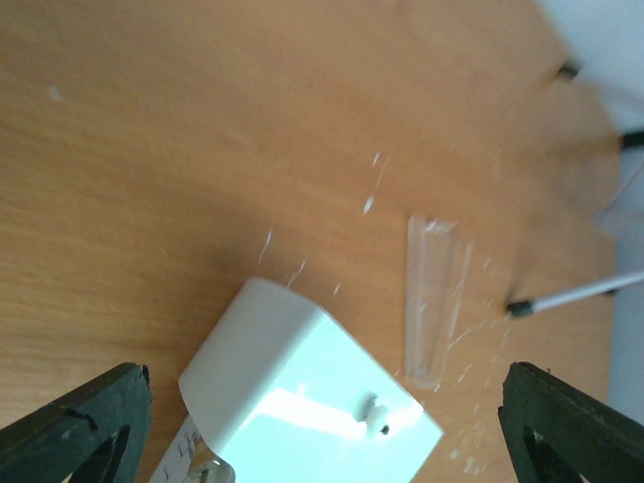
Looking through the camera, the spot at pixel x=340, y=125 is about 28.7 centimeters away.
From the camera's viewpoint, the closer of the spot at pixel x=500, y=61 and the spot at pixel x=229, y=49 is the spot at pixel x=229, y=49.
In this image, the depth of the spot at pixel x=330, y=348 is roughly 15.3 centimeters.
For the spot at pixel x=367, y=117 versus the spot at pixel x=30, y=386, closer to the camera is the spot at pixel x=30, y=386.
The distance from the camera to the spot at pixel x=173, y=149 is 20.8 centimeters.
